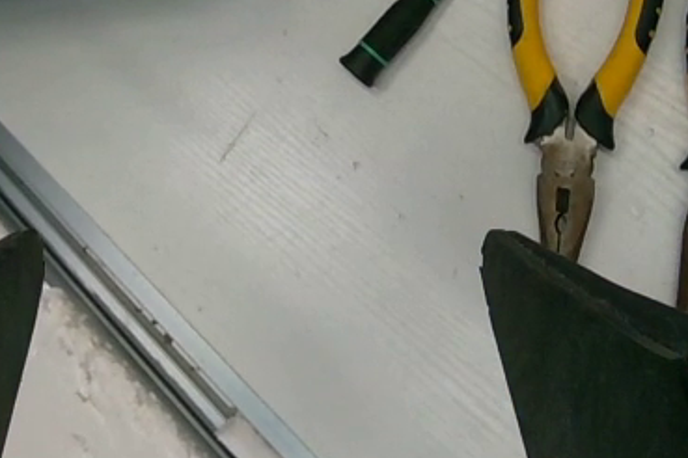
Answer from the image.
Question: In a per-half count of items, which half's total, right or left, does the yellow-handled pliers at column 567, row 142 not add to?
Answer: Left

Question: To close the horizontal gap between the yellow-handled pliers at column 567, row 142 and the gripper by moving only the yellow-handled pliers at column 567, row 142, should it be shifted left or right?
Answer: Left

